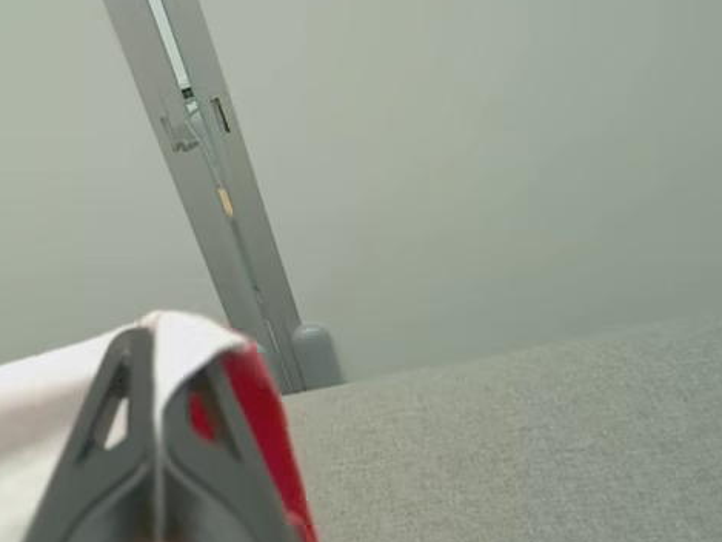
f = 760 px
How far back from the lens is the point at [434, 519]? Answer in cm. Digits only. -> 38.9
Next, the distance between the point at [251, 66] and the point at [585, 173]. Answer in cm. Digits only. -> 31.0
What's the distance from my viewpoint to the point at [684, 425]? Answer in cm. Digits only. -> 42.6
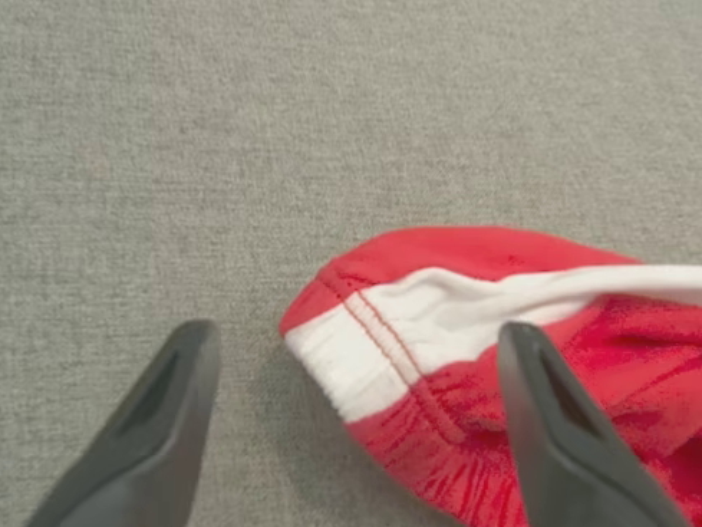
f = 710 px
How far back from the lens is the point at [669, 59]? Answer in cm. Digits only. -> 29.2
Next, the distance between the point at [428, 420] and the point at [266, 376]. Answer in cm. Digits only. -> 5.0
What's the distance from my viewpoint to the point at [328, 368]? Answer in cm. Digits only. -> 13.2
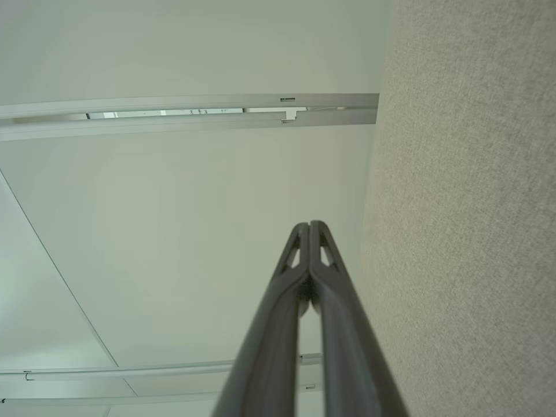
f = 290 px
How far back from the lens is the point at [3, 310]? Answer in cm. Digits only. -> 97.0
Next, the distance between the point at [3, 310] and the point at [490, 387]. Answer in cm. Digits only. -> 133.5
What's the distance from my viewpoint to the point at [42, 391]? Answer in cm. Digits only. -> 119.7
